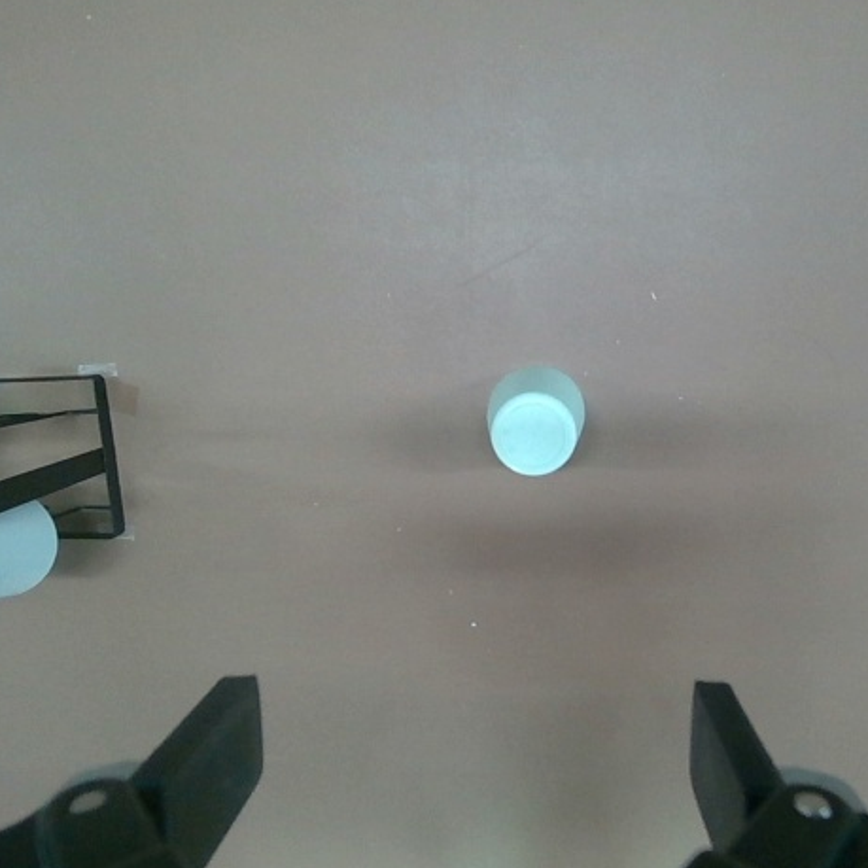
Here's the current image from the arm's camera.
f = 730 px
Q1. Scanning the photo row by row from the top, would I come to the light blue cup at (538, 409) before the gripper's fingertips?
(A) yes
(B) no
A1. A

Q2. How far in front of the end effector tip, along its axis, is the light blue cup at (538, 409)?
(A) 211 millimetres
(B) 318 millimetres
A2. B

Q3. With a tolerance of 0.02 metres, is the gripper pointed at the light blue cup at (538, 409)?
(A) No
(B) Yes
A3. A

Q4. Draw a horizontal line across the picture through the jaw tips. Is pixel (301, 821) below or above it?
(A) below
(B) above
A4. A

